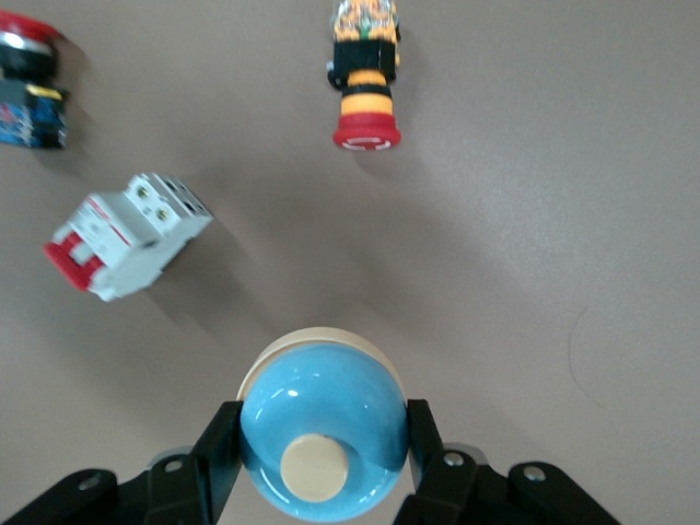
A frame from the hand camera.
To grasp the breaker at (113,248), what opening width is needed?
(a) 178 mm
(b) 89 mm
b
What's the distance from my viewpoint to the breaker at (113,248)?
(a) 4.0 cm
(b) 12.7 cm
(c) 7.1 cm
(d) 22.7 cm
d
